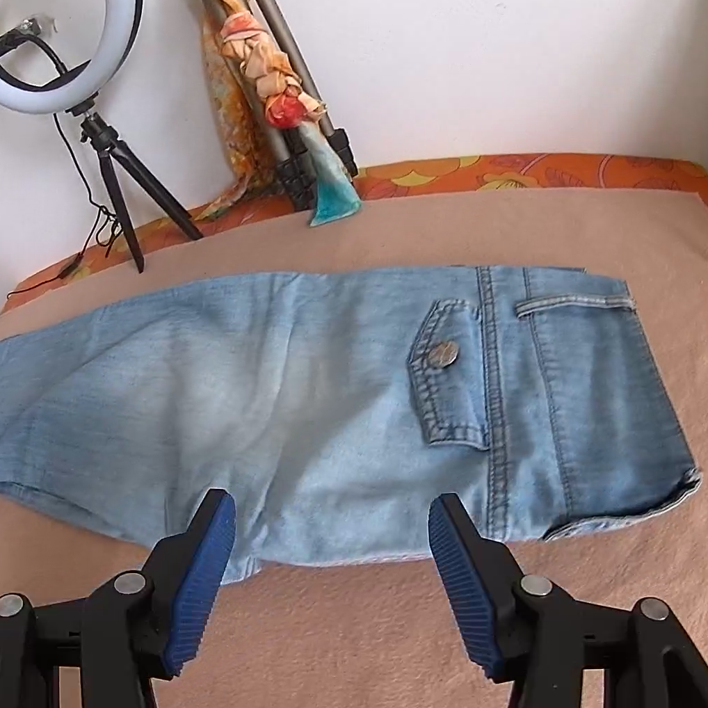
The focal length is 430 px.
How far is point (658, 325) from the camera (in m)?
0.249
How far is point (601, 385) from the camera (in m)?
0.216
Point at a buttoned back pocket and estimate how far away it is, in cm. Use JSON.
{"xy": [447, 352], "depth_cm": 25.7}
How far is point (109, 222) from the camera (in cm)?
56.1
